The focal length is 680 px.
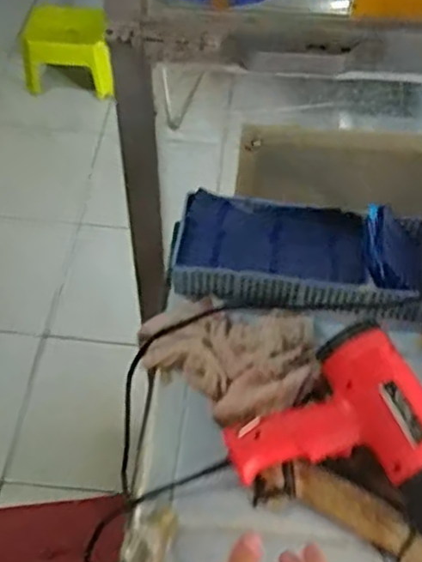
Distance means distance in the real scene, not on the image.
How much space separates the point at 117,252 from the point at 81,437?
566mm

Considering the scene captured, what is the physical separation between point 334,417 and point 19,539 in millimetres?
1073

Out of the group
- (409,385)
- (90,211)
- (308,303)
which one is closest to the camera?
(409,385)

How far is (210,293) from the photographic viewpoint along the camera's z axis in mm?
769

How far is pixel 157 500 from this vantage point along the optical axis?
0.635 meters

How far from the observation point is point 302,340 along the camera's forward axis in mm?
711

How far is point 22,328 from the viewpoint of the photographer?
6.023 feet

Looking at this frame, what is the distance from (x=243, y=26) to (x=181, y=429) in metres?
0.452

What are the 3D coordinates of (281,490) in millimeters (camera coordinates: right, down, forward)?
(66, 197, 630)

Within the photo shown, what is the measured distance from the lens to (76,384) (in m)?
1.702

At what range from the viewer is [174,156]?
233.1 cm

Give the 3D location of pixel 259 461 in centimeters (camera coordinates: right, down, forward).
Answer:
(4.5, 17.0, 63.4)

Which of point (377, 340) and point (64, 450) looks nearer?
point (377, 340)

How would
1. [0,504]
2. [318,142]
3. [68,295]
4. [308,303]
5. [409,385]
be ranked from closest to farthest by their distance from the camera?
[409,385] → [308,303] → [318,142] → [0,504] → [68,295]

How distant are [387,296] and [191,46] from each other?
1.196 ft

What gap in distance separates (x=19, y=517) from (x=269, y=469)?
3.388ft

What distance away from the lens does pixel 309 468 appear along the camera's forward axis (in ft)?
2.089

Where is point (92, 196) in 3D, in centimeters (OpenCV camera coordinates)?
(-35.5, -25.1, 208.8)

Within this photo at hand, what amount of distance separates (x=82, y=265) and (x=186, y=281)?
1.223 m

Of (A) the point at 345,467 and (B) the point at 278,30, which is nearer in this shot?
(A) the point at 345,467

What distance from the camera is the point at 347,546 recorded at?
0.606m

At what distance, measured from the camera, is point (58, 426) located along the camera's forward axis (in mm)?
1626

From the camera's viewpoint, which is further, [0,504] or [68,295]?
[68,295]
